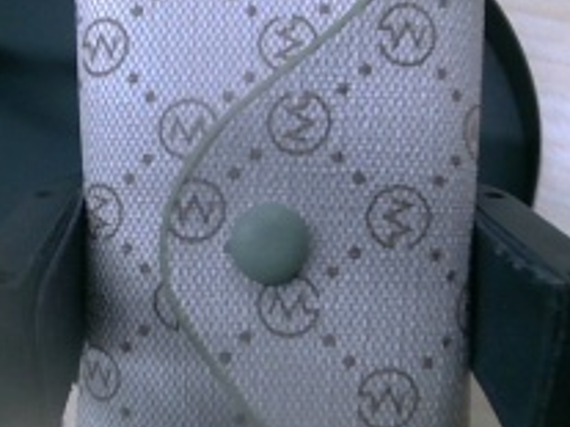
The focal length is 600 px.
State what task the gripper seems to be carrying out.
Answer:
gripping a patterned pouch
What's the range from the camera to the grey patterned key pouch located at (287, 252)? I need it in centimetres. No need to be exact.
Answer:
8
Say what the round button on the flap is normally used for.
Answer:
fastening the flap shut
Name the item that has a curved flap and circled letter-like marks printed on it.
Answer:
a patterned pouch
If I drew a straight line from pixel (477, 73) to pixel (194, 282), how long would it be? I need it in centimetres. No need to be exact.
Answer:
5
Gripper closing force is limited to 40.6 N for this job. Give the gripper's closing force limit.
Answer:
40.6 N
